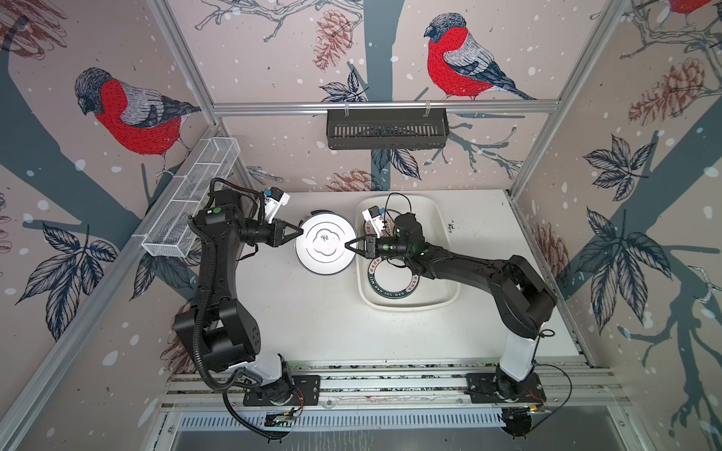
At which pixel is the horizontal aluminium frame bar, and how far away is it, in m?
(220, 108), 0.941 m
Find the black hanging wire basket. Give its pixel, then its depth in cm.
(346, 130), 95.5 cm
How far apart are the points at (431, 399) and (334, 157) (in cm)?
89.4
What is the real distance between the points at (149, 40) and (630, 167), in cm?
128.2
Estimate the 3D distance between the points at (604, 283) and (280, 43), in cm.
118.0
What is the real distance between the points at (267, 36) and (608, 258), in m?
1.17
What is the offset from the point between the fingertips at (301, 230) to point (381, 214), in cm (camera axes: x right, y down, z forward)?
22.4, -4.6, 0.7
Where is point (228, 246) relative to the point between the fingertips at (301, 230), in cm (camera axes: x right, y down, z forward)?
-7.9, 1.8, -24.8
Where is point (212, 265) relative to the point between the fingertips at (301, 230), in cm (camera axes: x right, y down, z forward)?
-8.4, 4.5, -29.2
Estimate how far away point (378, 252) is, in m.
0.76
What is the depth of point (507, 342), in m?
0.59
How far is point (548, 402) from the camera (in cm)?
72.4
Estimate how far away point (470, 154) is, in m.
1.13
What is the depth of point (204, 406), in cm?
73.9
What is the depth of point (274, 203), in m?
0.70
